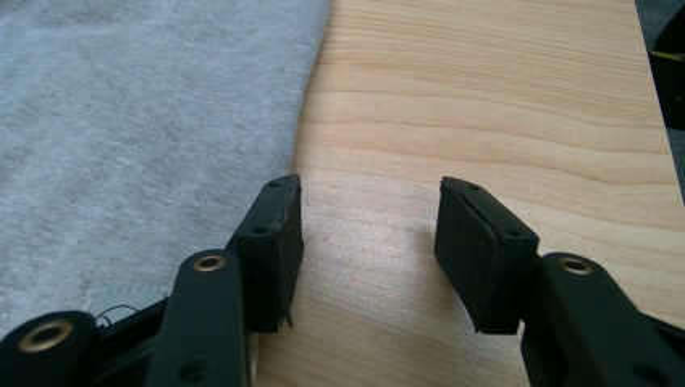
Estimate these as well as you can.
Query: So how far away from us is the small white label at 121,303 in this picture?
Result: 9.0 cm from the camera.
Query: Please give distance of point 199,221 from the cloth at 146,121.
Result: Around 5.1 cm.
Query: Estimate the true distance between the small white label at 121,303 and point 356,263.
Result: I'd say 6.5 cm.
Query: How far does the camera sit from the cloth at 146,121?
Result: 12.7 cm, roughly.
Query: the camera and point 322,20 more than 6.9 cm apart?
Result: Yes.
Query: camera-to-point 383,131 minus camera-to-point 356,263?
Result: Roughly 2.6 cm.
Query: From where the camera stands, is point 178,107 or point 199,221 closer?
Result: Point 199,221.
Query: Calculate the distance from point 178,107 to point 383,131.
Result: They're about 7.9 cm apart.
